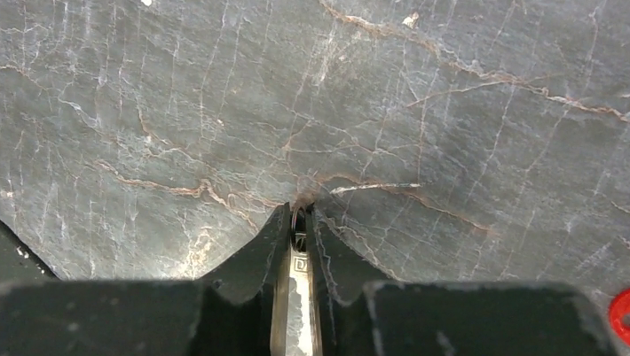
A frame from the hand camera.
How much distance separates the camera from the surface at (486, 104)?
12.5 centimeters
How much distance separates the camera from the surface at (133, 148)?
17.3 centimeters
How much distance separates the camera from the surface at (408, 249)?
14.5 centimeters
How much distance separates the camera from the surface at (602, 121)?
11.7 centimeters
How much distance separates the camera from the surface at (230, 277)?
7.9 centimeters
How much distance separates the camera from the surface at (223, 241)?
17.0 centimeters
